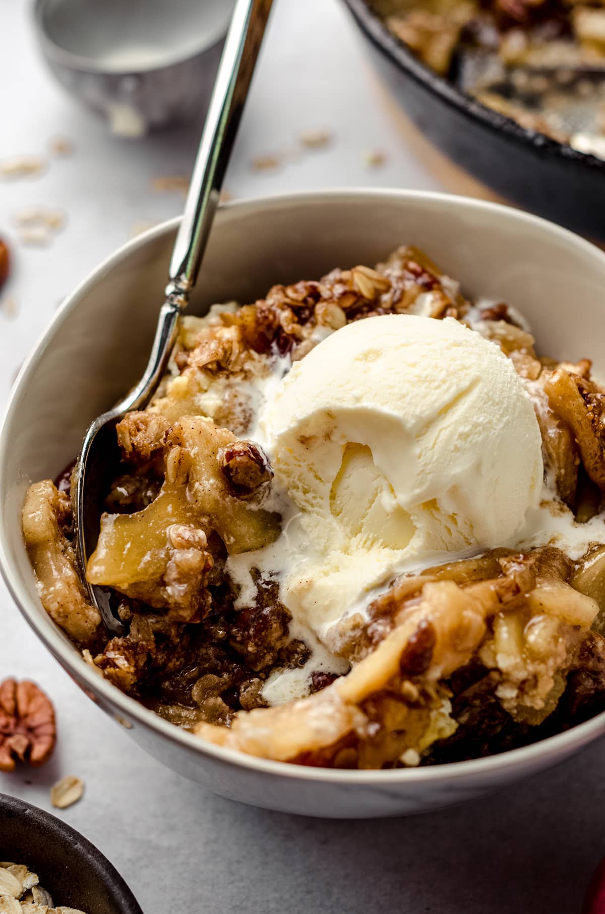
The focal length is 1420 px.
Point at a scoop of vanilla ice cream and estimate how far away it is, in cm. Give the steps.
Location: (397, 454)
Edge pixels: (284, 597), (490, 342)
Size in pixels = √((490 − 284)² + (597 − 342)²) = 328 px
Physical size ≈ 6.3 cm
Distance = focal length × physical size / size in pixels = 1420 × 6.3 / 328 = 27.3 cm
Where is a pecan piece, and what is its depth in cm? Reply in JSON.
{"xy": [245, 467], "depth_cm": 27.3}
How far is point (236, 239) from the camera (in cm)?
32.3
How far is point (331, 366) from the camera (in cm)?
27.8
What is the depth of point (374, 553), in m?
0.28
